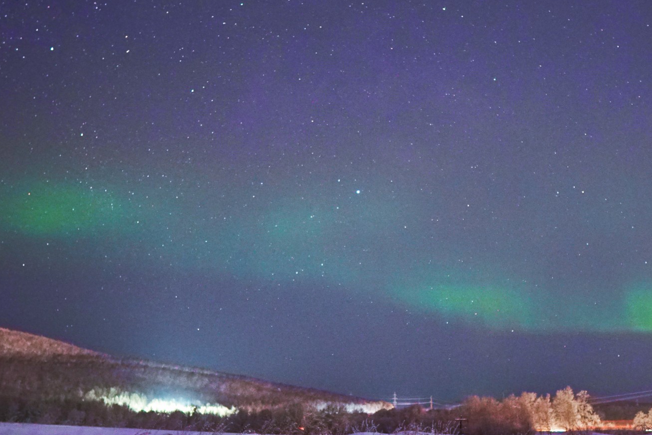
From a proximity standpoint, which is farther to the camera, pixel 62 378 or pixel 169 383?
pixel 169 383

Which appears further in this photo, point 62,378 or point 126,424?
point 62,378

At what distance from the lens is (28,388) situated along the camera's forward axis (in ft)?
94.2

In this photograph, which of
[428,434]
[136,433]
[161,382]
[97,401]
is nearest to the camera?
[428,434]

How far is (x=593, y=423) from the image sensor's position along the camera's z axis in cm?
3455

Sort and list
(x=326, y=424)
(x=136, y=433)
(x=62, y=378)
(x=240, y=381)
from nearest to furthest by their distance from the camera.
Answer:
1. (x=136, y=433)
2. (x=326, y=424)
3. (x=62, y=378)
4. (x=240, y=381)

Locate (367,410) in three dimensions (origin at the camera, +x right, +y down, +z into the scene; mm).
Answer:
(2857, 13027, 41816)

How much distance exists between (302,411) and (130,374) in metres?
16.5

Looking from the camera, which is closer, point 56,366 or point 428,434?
point 428,434

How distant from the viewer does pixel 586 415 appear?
34.4 metres

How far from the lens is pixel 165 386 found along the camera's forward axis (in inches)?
1516

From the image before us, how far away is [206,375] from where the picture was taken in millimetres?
47863

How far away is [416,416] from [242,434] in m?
12.6

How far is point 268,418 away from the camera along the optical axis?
22964mm

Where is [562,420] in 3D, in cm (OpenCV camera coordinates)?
(1292, 1104, 3327)

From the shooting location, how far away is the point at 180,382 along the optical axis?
4109cm

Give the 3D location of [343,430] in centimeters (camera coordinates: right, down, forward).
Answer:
(61, 706, 2052)

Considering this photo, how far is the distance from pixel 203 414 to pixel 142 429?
26.7 ft

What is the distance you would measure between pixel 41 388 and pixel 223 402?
10985mm

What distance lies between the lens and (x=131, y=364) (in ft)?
143

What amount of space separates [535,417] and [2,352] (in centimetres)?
3047

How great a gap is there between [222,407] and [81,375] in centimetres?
809

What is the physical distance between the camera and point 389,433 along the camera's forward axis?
18709 millimetres
